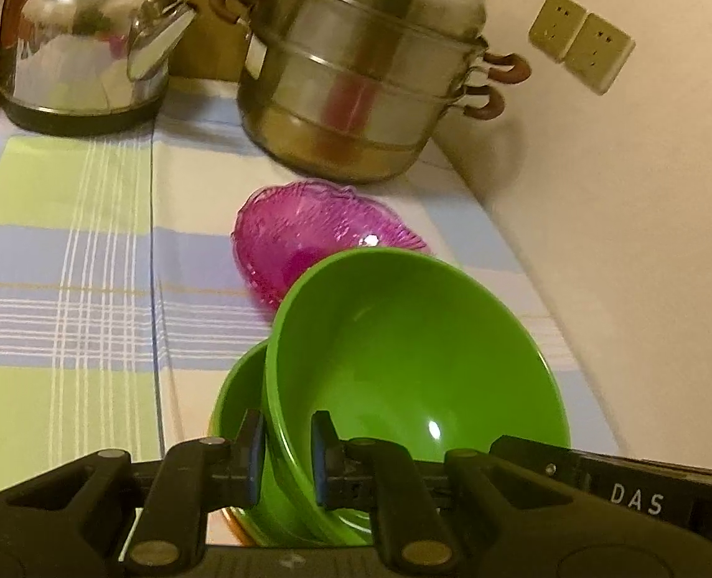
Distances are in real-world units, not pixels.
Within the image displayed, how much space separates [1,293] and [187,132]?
31.7 centimetres

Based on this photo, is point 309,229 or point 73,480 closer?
point 73,480

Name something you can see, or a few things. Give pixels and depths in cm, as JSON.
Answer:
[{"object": "steel steamer pot", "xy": [360, 69], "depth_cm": 45.4}, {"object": "checked tablecloth", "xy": [11, 262], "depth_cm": 31.0}, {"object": "steel kettle", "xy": [86, 45], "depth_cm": 38.5}]

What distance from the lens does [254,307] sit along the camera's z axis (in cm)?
38.8

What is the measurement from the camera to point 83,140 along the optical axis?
44.6cm

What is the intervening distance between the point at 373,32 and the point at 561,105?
11.68 inches

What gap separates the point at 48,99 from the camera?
1.322 ft

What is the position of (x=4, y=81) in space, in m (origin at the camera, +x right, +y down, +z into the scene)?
(-0.394, -0.251, 0.382)

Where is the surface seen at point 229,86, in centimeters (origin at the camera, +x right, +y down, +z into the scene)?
(-18.4, -31.3, 64.3)

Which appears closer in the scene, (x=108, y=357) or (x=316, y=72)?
(x=108, y=357)

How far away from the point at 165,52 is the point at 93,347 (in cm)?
31.3

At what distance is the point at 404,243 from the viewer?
1.460ft

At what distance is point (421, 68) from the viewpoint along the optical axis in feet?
1.51

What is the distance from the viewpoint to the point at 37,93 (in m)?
0.40

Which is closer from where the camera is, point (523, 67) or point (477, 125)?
point (523, 67)

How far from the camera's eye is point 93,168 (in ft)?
1.40

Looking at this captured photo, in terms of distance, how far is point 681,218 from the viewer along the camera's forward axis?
16.34 inches

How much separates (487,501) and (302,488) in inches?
2.84
